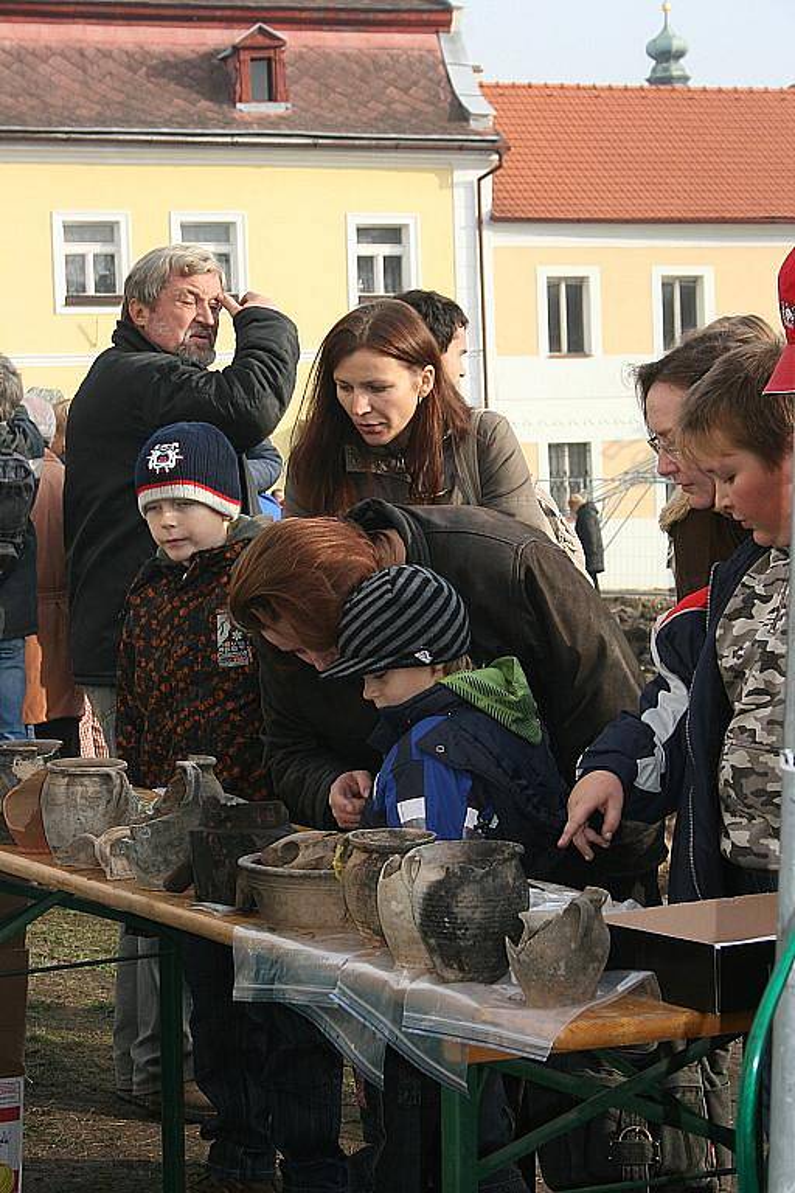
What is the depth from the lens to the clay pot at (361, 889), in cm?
342.3
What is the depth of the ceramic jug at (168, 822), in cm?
412.0
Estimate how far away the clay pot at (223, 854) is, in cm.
387.7
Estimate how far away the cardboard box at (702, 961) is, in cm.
310.4
